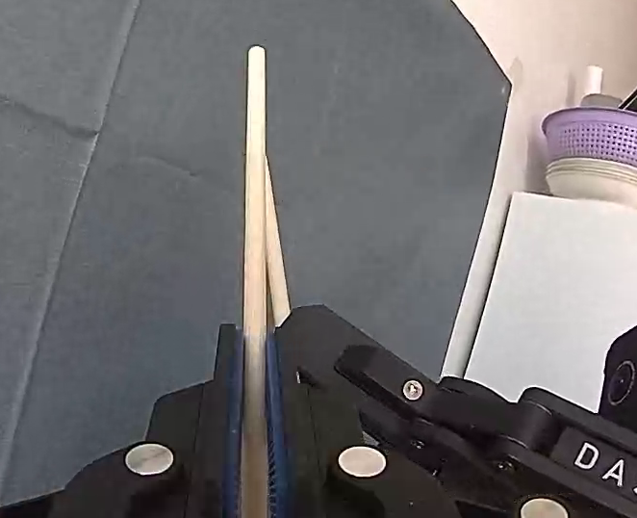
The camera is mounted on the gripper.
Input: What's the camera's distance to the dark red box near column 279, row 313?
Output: I can't spot any dark red box.
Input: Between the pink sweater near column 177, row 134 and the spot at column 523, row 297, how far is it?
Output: I don't see the pink sweater anywhere in the frame.
